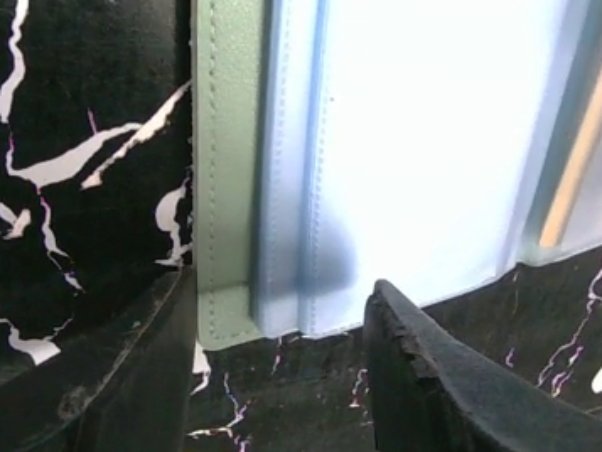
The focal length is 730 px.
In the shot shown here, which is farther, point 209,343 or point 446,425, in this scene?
point 209,343

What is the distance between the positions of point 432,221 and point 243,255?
45 mm

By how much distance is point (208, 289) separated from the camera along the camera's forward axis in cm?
15.2

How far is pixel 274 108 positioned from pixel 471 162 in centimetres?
5.3

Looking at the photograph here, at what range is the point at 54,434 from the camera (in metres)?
0.069

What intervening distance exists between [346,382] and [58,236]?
0.313 ft

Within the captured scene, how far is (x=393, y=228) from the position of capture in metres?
0.162

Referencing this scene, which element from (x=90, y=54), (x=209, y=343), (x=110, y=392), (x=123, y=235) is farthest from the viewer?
(x=209, y=343)

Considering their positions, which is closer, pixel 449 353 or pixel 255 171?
pixel 449 353

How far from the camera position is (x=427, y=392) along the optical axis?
86 millimetres

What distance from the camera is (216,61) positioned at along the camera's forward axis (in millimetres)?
122

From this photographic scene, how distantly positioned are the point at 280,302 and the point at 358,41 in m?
0.061

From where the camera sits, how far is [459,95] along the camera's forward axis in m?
0.148

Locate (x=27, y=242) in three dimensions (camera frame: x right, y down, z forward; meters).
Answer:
(-0.049, 0.003, 0.129)

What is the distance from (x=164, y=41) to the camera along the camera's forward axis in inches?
4.65

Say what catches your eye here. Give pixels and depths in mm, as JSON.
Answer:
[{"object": "card holder", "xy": [226, 91], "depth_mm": 127}]

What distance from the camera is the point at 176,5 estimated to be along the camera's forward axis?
0.115 m

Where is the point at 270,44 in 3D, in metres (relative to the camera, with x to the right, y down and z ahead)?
(-0.005, -0.031, 0.124)
